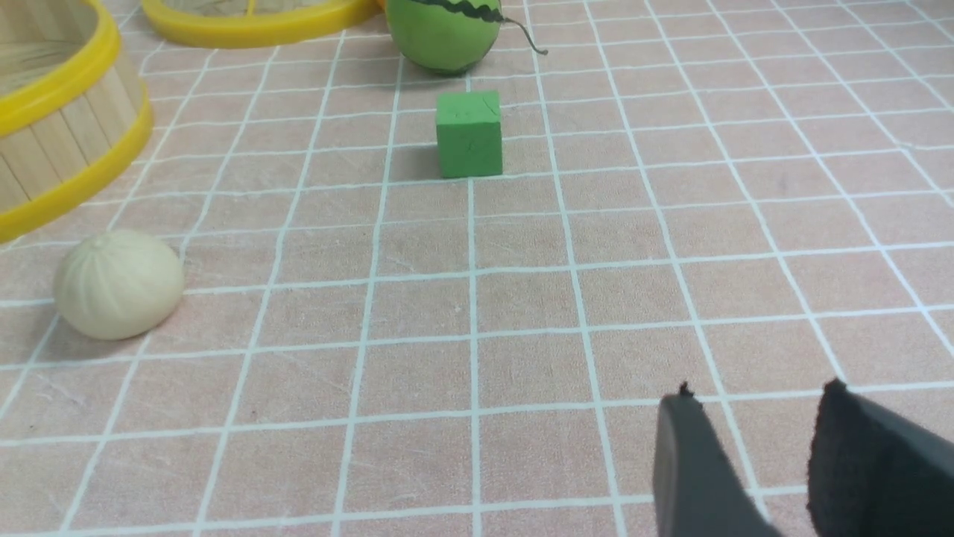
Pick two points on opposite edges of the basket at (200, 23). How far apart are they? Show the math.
Physical size ≈ 16.1 cm
Opposite edges: (151, 24), (358, 24)
Apparent size = 358 − 151 = 207 px
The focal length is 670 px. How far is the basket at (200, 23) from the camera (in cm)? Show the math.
Depth = focal length × physical size ÷ apparent size = 670 × 16.1 ÷ 207 = 52.1 cm
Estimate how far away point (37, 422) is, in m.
0.276
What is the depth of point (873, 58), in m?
0.451
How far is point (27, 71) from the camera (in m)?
0.454
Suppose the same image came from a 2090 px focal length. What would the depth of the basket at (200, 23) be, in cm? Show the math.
Depth = focal length × physical size ÷ apparent size = 2090 × 16.1 ÷ 207 = 162.6 cm
